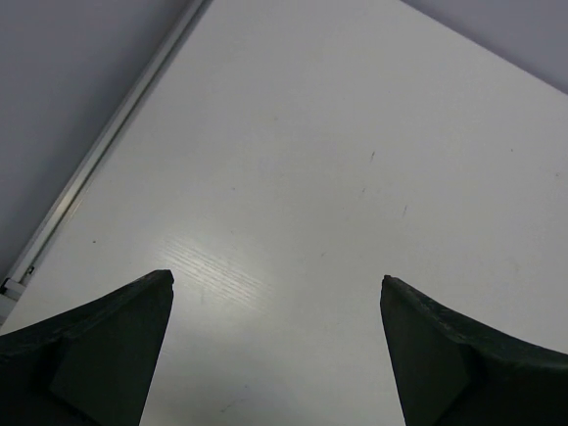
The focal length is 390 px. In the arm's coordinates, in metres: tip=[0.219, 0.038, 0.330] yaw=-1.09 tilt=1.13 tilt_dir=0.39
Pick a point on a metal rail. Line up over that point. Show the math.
Metal rail: pixel (94, 166)
Where the gripper would land: (232, 313)
Offset right in the picture: about -0.177 m
Offset up in the picture: about 0.176 m
Picture right, in the arm's axes = (cos(yaw), sin(yaw)) = (cos(-1.09), sin(-1.09)) = (0.462, -0.887)
Picture up, in the arm's axes = (-sin(yaw), cos(yaw)) = (0.887, 0.462)
Move = offset right * picture right + offset up * picture up = -0.177 * (0.462, -0.887) + 0.176 * (0.887, 0.462) = (0.074, 0.238) m
Target = tip + move = (0.219, 0.038) + (0.074, 0.238) = (0.293, 0.276) m
Length of the move = sqrt(0.074^2 + 0.238^2) = 0.249 m
Already lined up (within 0.02 m)? 0.249 >= 0.02, so no
